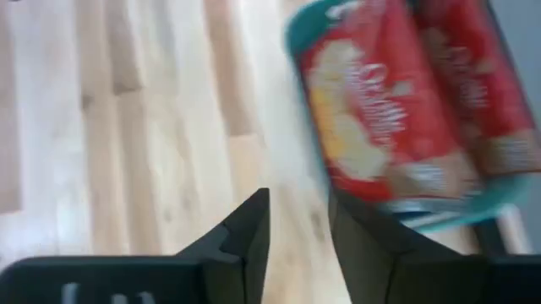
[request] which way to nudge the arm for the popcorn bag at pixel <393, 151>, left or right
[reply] Right, as far as I can tell.
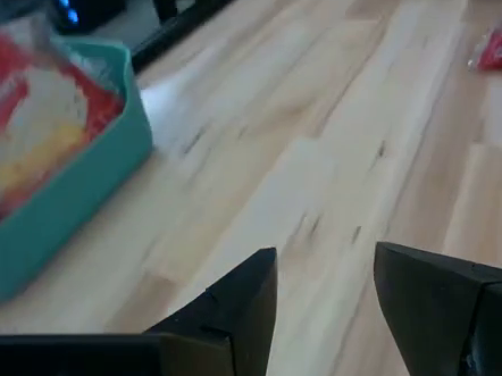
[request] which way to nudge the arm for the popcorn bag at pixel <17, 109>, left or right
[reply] Left, as far as I can tell.
